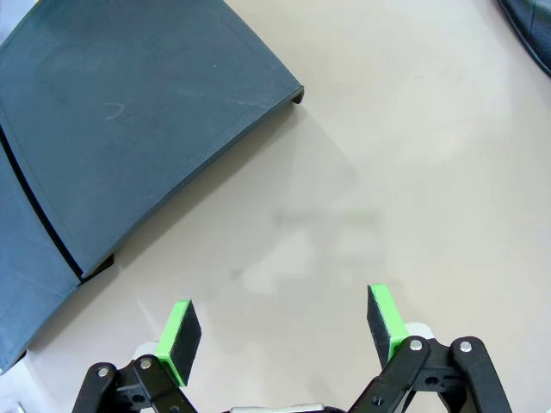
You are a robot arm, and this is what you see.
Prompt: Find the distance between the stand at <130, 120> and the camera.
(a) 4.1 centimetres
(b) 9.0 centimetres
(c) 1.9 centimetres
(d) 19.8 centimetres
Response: (d) 19.8 centimetres

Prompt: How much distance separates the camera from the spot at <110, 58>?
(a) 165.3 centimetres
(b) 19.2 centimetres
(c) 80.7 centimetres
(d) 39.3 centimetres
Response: (b) 19.2 centimetres

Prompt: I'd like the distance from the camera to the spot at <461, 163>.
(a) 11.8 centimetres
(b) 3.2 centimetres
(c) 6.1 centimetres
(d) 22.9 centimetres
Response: (d) 22.9 centimetres

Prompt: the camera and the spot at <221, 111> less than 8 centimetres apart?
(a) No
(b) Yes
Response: (a) No

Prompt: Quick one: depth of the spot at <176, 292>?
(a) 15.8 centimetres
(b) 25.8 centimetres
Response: (b) 25.8 centimetres

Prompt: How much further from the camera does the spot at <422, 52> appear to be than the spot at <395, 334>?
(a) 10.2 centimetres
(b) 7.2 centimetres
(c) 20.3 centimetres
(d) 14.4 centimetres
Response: (d) 14.4 centimetres

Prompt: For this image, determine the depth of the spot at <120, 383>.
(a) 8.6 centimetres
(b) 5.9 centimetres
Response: (a) 8.6 centimetres

